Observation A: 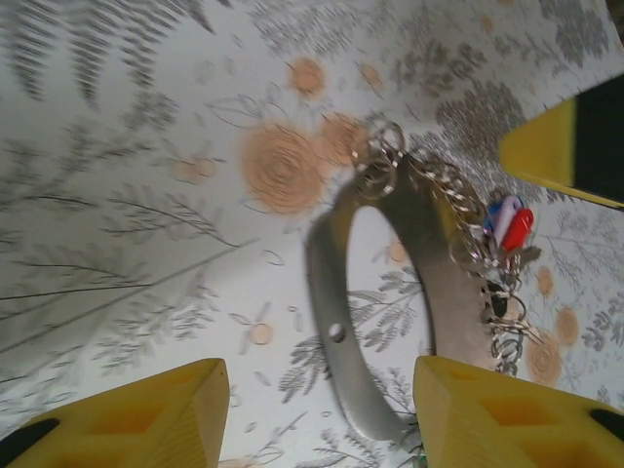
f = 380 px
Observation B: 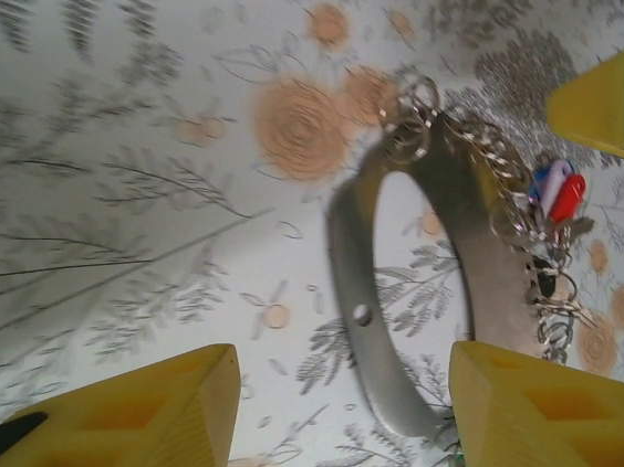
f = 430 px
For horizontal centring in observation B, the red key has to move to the left.
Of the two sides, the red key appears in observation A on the right.
